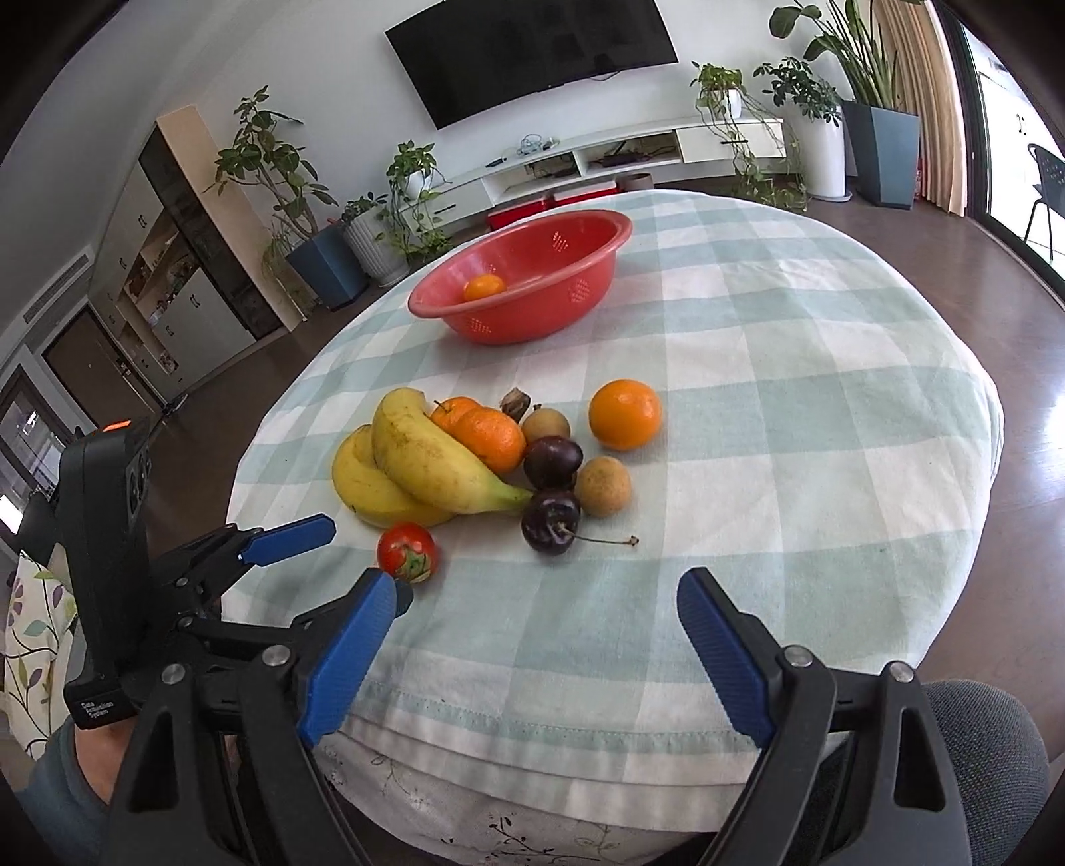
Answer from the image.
- Moving from the red tomato at x=405, y=548 to the brown round fruit at x=604, y=485, does the horizontal pixel coordinate increase?
1. yes
2. no
- 1
- Measured horizontally, which side edge of the photo is a shorter distance from the green-white checked cloth at x=823, y=461: left or right?
1. left
2. right
- 2
